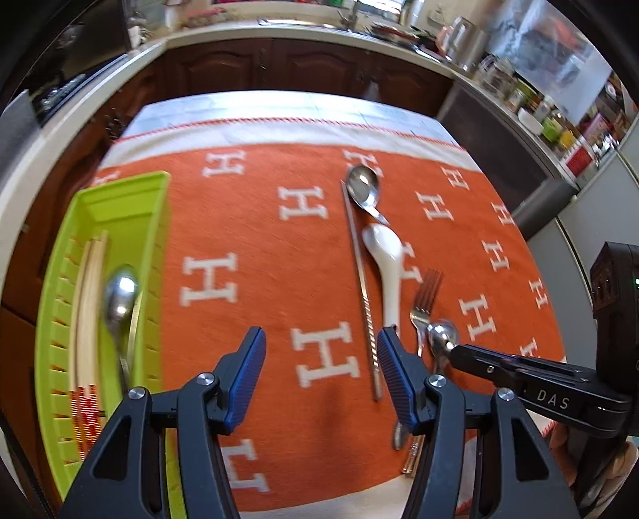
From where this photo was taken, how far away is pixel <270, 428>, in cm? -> 14.5 centimetres
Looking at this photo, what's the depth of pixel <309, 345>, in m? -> 0.180 metres
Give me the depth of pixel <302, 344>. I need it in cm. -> 17.9 centimetres
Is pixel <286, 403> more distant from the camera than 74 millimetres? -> yep
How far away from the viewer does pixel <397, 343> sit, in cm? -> 10.1 centimetres
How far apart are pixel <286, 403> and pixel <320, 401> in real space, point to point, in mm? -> 25 millimetres
